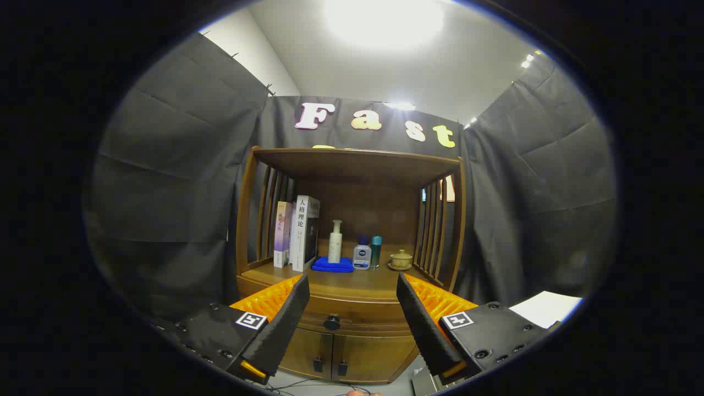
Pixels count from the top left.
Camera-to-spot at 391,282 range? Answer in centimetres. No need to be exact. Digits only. 48
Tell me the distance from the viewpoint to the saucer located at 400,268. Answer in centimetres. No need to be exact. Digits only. 59
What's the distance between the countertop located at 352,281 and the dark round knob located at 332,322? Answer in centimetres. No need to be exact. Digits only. 20
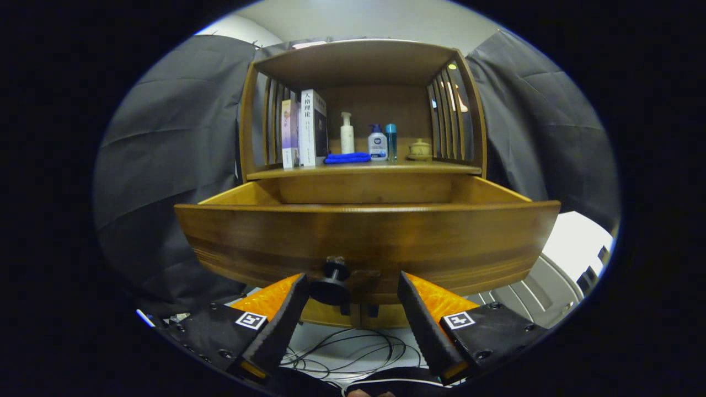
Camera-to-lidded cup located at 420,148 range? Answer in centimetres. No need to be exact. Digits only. 54
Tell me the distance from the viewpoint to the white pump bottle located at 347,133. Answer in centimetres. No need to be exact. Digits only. 56
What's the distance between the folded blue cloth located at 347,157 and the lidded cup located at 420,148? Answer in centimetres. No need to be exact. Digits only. 24
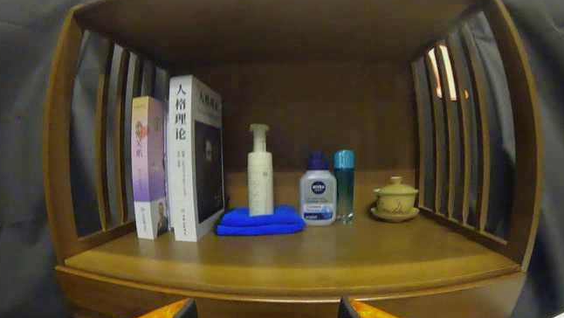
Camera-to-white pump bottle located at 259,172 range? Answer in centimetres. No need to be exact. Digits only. 49
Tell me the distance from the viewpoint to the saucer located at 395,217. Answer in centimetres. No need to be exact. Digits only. 45
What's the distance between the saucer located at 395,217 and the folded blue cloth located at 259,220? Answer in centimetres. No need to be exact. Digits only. 23
